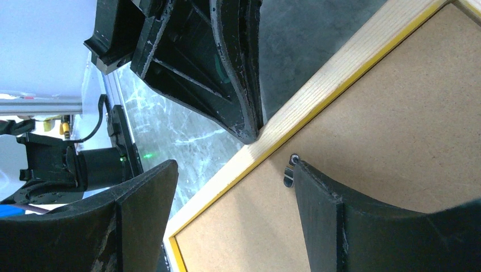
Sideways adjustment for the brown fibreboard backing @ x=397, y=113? 8.1cm to the right.
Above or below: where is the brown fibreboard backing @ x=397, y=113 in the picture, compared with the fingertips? Above.
